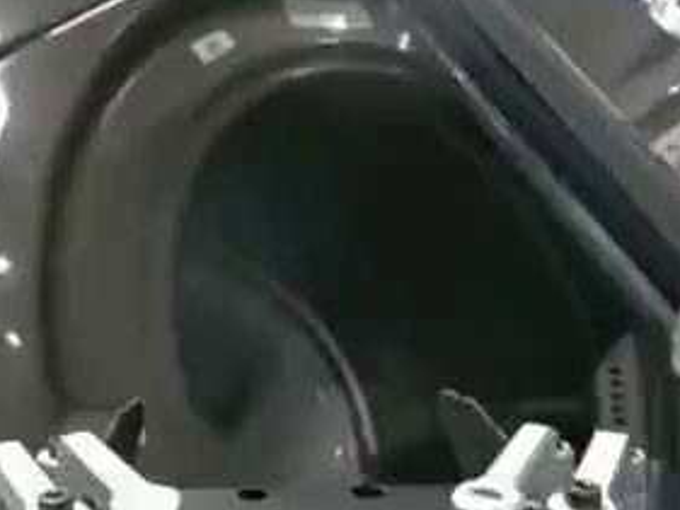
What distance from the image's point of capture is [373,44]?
1.906ft

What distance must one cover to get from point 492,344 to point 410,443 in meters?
0.095

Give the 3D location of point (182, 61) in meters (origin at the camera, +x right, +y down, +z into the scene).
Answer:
(-0.106, -0.130, 0.522)

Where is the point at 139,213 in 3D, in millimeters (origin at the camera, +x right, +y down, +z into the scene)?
(-124, -25, 479)

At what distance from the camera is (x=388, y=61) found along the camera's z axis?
57.8 centimetres

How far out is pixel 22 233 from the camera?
422 millimetres

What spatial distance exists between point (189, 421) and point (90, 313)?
0.090m

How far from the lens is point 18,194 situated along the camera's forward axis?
426 millimetres

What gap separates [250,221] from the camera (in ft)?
1.779

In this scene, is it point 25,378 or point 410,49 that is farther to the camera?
point 410,49

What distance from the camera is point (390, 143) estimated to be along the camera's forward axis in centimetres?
58.4

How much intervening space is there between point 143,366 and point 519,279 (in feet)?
0.922

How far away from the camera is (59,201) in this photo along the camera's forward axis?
0.442m

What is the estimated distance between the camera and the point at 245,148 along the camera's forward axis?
0.540m

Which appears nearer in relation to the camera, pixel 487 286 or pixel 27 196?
pixel 27 196

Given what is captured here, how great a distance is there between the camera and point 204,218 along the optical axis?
519 mm

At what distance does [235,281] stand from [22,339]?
0.160m

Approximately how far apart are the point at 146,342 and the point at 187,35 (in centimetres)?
21.2

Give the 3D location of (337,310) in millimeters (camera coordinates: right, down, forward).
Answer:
(-3, 39, 566)

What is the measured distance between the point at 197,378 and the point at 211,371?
0.041ft

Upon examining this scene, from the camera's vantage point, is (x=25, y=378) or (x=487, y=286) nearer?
(x=25, y=378)
